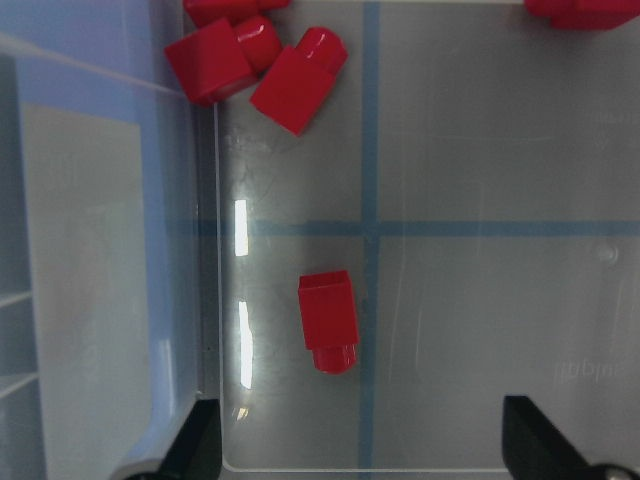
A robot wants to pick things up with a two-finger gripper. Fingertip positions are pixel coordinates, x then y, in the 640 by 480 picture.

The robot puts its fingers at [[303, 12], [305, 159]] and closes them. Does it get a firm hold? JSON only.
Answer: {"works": true}

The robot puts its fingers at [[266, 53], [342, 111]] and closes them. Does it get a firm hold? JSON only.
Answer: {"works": false, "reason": "blocked"}

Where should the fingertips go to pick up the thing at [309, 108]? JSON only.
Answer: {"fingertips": [[294, 154], [311, 16]]}

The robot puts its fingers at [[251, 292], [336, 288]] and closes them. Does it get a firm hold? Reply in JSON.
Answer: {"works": false, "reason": "finger_hits_object"}

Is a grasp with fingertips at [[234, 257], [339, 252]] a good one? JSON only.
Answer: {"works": false, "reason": "slips"}

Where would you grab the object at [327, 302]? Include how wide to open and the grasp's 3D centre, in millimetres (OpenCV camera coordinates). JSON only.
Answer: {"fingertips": [[288, 322], [371, 309]], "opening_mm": 53, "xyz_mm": [5, 47, 293]}

